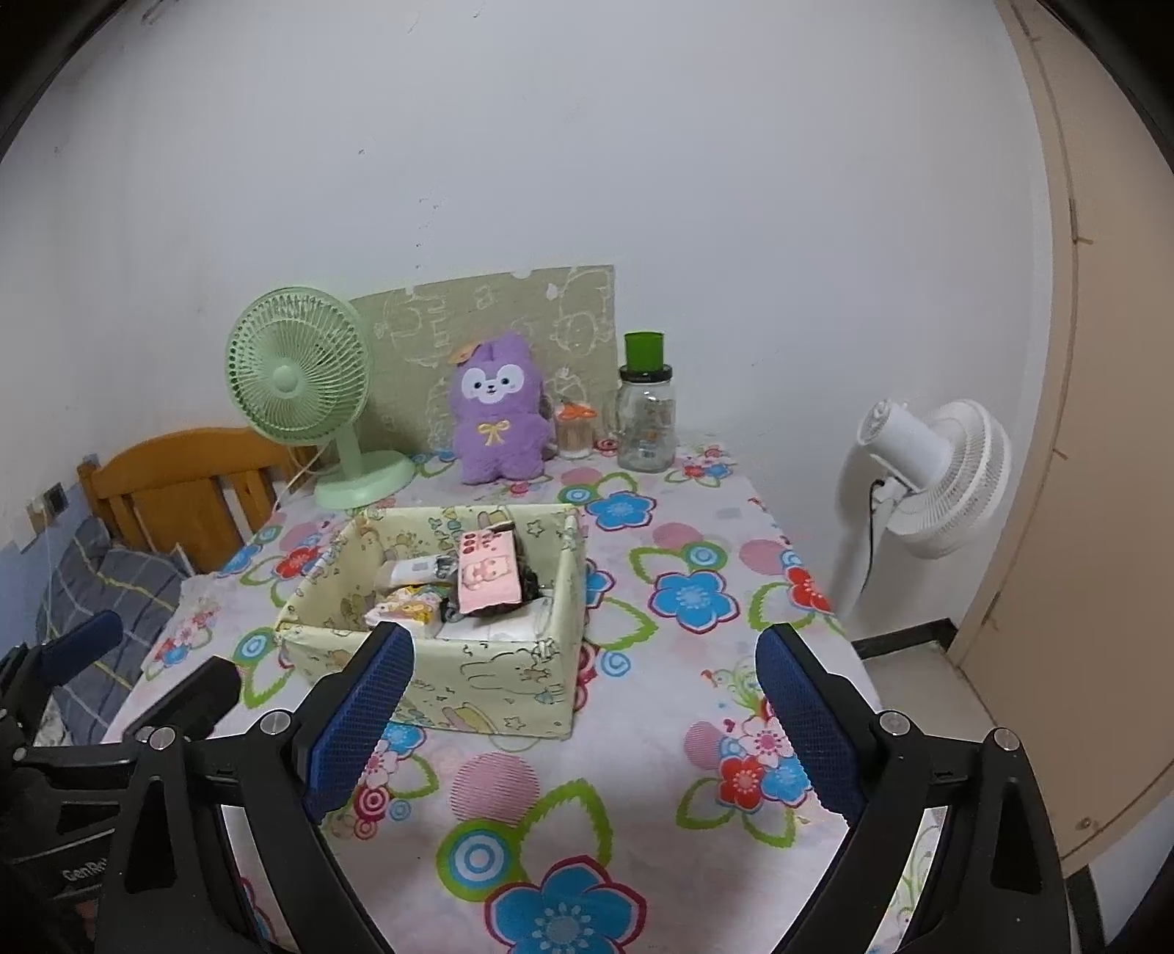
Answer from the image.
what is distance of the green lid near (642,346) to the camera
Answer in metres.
0.540 m
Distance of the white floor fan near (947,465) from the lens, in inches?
21.3 in
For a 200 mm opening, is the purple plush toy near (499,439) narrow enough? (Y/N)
Y
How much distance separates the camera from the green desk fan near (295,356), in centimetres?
43.6 cm
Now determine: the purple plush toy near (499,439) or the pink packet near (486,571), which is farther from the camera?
the purple plush toy
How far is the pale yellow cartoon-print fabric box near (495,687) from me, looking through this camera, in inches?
9.4 in
